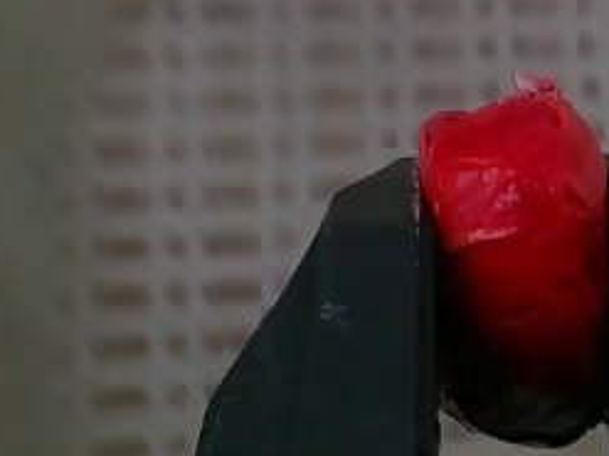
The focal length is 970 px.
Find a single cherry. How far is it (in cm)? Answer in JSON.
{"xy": [511, 257], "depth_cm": 7.6}
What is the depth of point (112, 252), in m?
0.157
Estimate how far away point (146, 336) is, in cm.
15.4
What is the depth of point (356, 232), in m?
0.075
